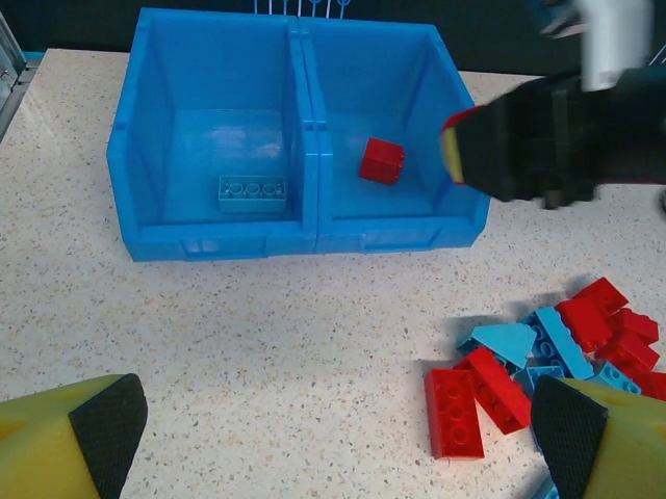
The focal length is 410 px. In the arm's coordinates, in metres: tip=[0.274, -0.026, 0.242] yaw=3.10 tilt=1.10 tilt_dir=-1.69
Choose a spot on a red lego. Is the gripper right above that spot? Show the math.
Red lego: pixel (450, 392)
Spot straight below the gripper: (289, 488)
Gap right in the picture ≈ 0.116 m
Gap up in the picture ≈ 0.066 m
Picture right, in the arm's axes = (cos(yaw), sin(yaw)) = (cos(3.10), sin(3.10)) = (-0.999, 0.042)
Picture up, in the arm's axes = (-sin(yaw), cos(yaw)) = (-0.042, -0.999)
Move = gap right × picture right + gap up × picture up = 0.116 × (-0.999, 0.042) + 0.066 × (-0.042, -0.999) = (-0.119, -0.061) m
Goal = tip + move = (0.274, -0.026) + (-0.119, -0.061) = (0.155, -0.087) m
Length of the move = √((-0.119)² + (-0.061)²) = 0.134 m
Lined up (within 0.02 m)? 0.134 ≥ 0.02, so no
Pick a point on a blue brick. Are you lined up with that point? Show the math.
Blue brick: pixel (556, 348)
Spot straight below the gripper: (289, 488)
Gap right in the picture ≈ 0.212 m
Gap up in the picture ≈ 0.103 m
Picture right, in the arm's axes = (cos(yaw), sin(yaw)) = (cos(3.10), sin(3.10)) = (-0.999, 0.042)
Picture up, in the arm's axes = (-sin(yaw), cos(yaw)) = (-0.042, -0.999)
Move = gap right × picture right + gap up × picture up = 0.212 × (-0.999, 0.042) + 0.103 × (-0.042, -0.999) = (-0.216, -0.094) m
Goal = tip + move = (0.274, -0.026) + (-0.216, -0.094) = (0.058, -0.120) m
Length of the move = √((-0.216)² + (-0.094)²) = 0.236 m
Lined up (within 0.02 m)? 0.236 ≥ 0.02, so no
